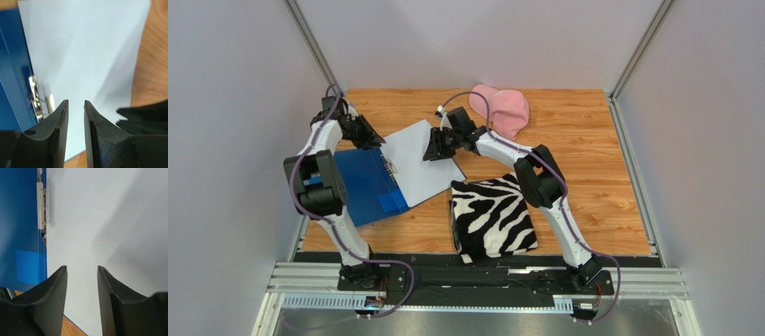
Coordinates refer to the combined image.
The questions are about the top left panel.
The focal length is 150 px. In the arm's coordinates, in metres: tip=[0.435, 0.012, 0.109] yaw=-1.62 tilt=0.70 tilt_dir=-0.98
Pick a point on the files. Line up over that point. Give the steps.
Files: pixel (83, 49)
Going straight down, the gripper lands at: (43, 76)
Offset right in the picture ≈ 0.066 m
Offset up in the picture ≈ 0.029 m
Picture right, in the arm's axes = (cos(yaw), sin(yaw)) = (cos(-1.62), sin(-1.62)) = (-0.049, -0.999)
Picture up, in the arm's axes = (-sin(yaw), cos(yaw)) = (0.999, -0.049)
Move = offset right × picture right + offset up × picture up = 0.066 × (-0.049, -0.999) + 0.029 × (0.999, -0.049) = (0.026, -0.067) m
Goal = tip + move = (0.435, 0.012) + (0.026, -0.067) = (0.461, -0.055) m
Distance to move = √(0.026² + (-0.067)²) = 0.072 m
Lined up to begin with (within 0.02 m)? 0.072 ≥ 0.02, so no
